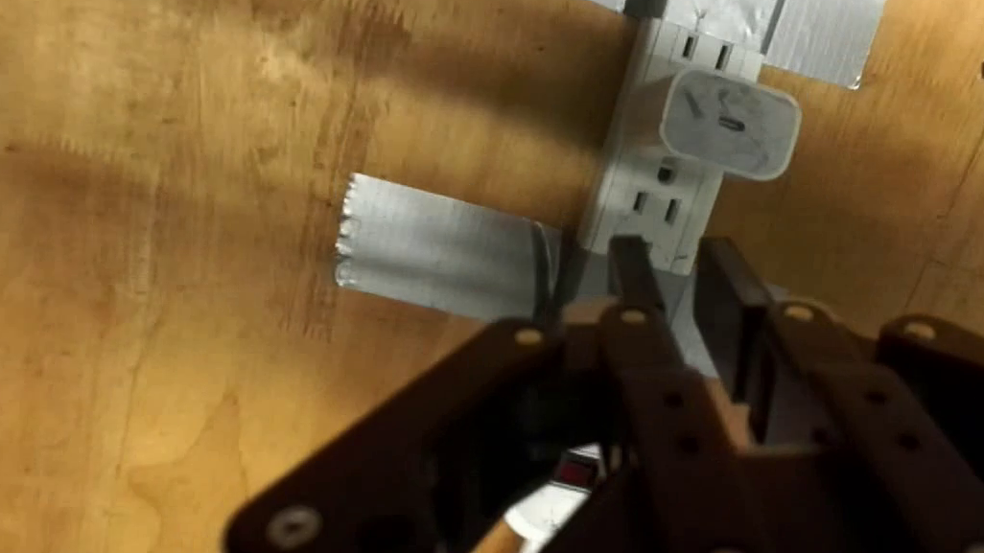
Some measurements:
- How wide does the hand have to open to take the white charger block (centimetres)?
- about 2.6 centimetres
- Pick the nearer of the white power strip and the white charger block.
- the white charger block
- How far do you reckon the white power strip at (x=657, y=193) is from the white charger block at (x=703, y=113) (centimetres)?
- about 5.5 centimetres
